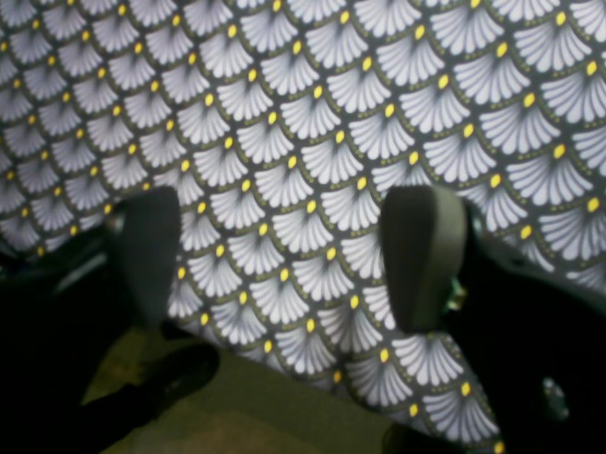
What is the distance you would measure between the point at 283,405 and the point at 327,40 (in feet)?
3.575

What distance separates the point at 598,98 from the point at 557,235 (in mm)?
65

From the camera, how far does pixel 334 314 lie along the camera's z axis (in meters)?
0.180

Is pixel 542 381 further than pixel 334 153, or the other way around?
pixel 334 153

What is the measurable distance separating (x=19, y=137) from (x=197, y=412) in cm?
112.5

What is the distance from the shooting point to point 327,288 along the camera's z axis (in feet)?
0.595

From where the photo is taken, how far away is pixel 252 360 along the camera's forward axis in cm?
18.7

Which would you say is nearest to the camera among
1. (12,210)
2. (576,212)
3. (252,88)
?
(576,212)

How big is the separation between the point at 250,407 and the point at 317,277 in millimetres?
1061

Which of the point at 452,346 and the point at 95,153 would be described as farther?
the point at 95,153

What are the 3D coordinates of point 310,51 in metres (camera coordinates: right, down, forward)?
(0.004, -0.096, 0.188)

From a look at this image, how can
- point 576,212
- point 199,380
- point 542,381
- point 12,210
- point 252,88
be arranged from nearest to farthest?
point 542,381, point 576,212, point 252,88, point 12,210, point 199,380

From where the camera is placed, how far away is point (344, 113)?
184mm

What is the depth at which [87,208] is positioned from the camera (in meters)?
0.208

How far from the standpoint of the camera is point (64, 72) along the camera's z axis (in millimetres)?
216

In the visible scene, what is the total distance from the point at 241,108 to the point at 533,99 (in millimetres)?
146

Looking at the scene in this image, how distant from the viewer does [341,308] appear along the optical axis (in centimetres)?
18.0

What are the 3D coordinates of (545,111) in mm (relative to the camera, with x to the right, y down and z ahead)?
(113, -54, 166)

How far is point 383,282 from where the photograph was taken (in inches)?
6.97

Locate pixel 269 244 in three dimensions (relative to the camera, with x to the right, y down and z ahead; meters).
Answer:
(-0.018, 0.010, 0.188)

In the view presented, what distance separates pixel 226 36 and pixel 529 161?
6.80 inches

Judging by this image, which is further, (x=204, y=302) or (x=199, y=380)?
(x=199, y=380)

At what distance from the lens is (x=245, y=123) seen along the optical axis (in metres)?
0.193
